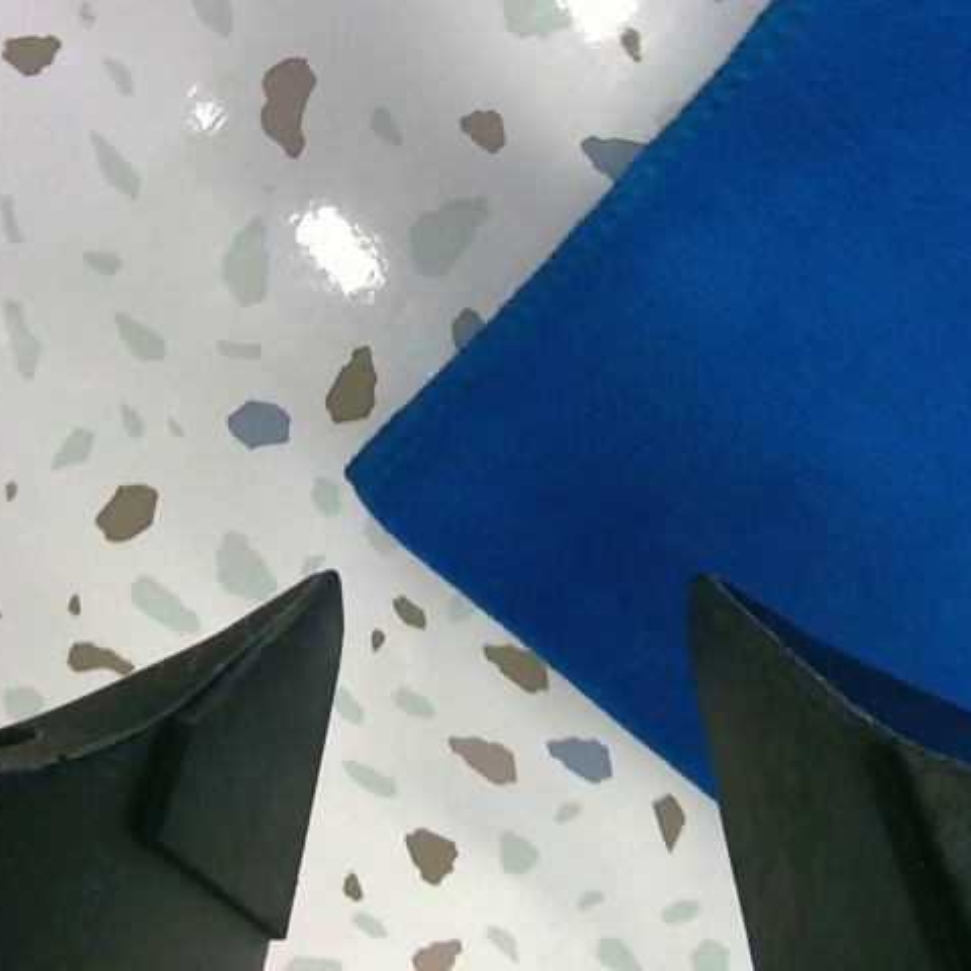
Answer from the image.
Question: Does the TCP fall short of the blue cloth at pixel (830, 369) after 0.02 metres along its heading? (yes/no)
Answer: Yes

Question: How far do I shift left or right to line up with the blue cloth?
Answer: 0.066 metres to the right, approximately.

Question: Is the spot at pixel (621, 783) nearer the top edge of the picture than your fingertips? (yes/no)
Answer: No.

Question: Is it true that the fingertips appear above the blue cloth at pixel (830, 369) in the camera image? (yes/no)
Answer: No.

